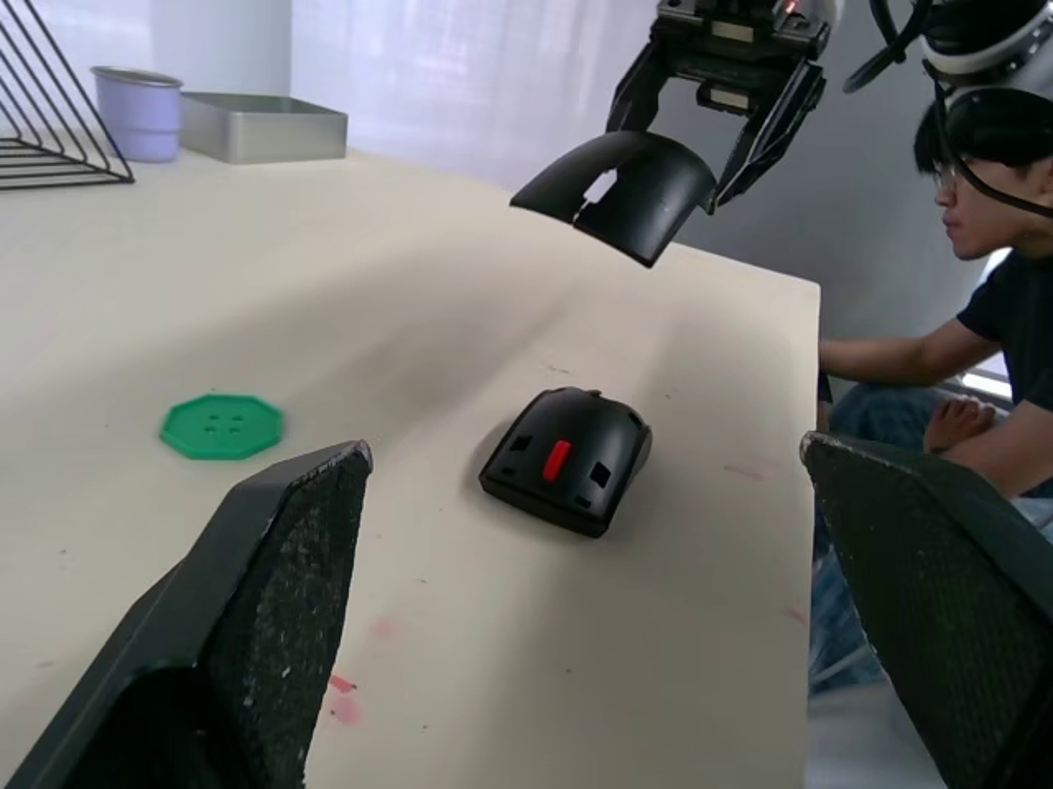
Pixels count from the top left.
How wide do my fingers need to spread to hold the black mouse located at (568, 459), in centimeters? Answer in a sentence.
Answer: The breadth of the black mouse located at (568, 459) is about 5.6 centimeters.
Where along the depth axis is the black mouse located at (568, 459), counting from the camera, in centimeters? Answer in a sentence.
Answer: From where the picture was taken, the black mouse located at (568, 459) is about 26.5 centimeters away.
